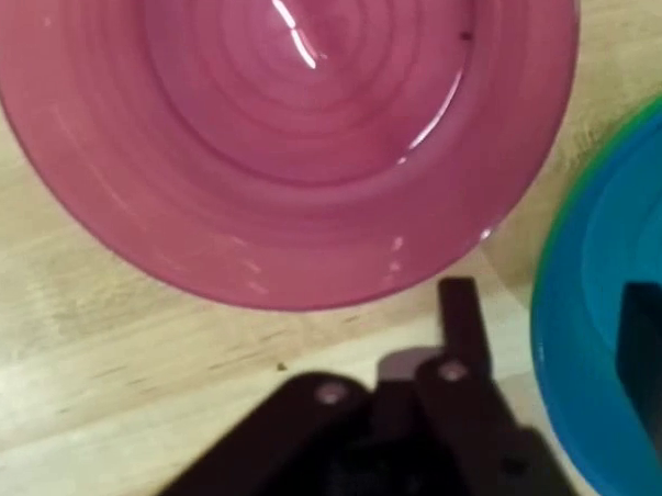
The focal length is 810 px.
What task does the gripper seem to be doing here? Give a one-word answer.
Grasping
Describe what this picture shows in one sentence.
A dark gripper is held over a light wooden surface with a round pink dish and part of a round blue dish with a green edge.
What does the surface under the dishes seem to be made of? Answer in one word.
Wood
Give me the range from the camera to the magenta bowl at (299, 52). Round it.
0.21 m
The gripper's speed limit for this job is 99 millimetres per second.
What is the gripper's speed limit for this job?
The speed limit is 99 millimetres per second.
